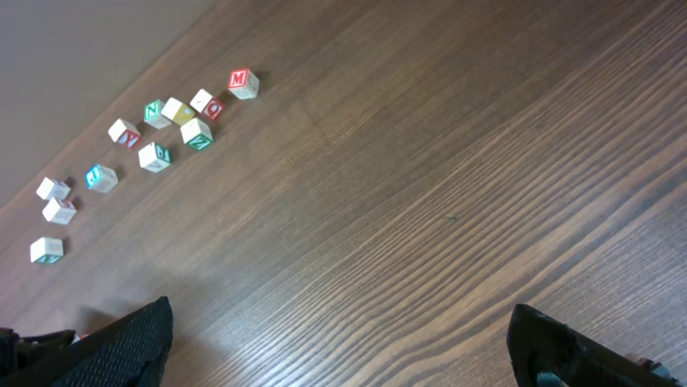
Can you estimate how wide the numbered block at (244, 82) actually is?
approx. 4.3 cm
